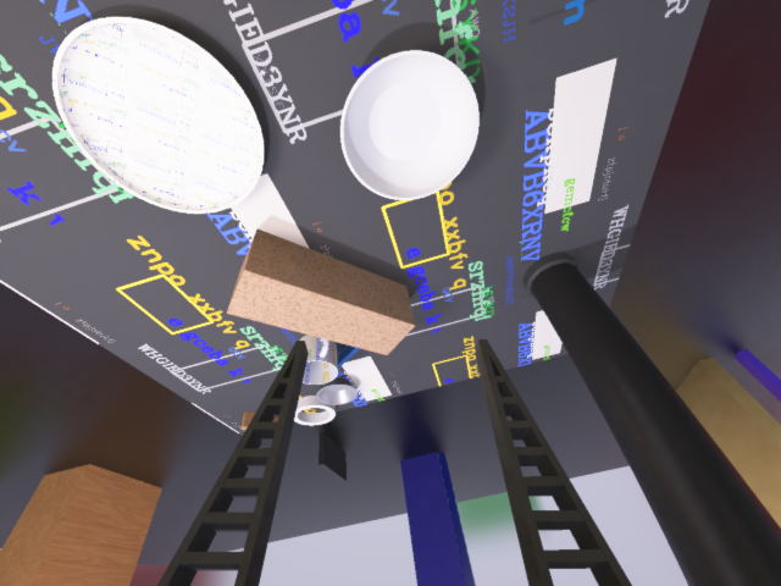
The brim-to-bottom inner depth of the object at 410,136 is 3.7 centimetres.
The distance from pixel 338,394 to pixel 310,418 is 11.9 centimetres.
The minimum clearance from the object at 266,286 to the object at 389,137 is 13.5 centimetres.
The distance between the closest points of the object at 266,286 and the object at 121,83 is 4.5 centimetres.
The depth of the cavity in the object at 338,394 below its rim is 2.3 centimetres.
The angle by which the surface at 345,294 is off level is 90 degrees.
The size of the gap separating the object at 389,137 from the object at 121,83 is 8.3 centimetres.
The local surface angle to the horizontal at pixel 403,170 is 36 degrees.
